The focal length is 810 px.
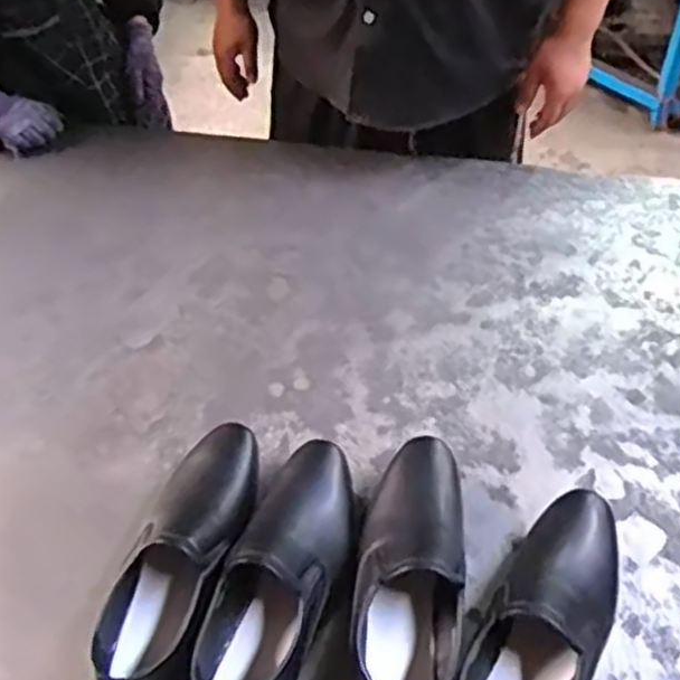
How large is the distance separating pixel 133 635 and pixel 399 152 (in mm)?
860

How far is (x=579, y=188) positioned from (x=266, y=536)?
76.1cm

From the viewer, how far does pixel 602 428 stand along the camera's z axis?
0.917 m

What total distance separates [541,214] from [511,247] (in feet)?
0.311

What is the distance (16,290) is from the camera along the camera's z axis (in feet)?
3.455

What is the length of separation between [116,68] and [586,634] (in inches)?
45.22

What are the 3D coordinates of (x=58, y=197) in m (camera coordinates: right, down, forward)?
(-0.432, -0.219, 1.223)

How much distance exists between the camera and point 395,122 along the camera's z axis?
122.4 centimetres

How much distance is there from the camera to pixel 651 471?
0.881 meters

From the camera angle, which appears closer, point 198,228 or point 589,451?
point 589,451

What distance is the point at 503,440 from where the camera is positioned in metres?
0.905

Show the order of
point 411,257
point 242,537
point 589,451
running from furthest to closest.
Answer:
1. point 411,257
2. point 589,451
3. point 242,537

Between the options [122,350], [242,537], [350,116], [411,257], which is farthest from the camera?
[350,116]

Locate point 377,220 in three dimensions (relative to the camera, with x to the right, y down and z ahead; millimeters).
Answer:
(54, -172, 1161)

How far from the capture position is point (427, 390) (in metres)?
0.952

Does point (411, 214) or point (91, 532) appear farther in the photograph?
point (411, 214)

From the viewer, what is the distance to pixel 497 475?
86.9cm

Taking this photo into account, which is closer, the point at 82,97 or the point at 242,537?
the point at 242,537

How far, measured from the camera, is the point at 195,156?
1299mm

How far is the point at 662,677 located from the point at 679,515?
0.583 ft

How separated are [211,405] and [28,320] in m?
0.281

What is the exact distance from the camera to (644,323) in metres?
1.025

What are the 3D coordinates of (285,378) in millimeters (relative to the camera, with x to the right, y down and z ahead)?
(-65, 46, 962)
